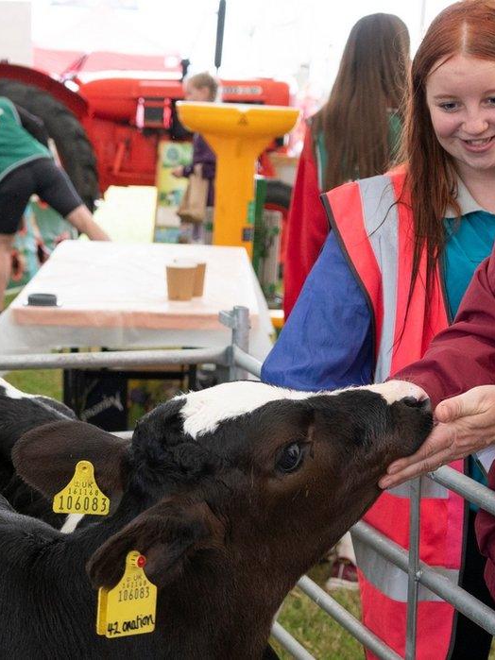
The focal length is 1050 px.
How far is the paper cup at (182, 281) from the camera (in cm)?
453.9
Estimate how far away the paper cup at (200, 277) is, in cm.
463.1
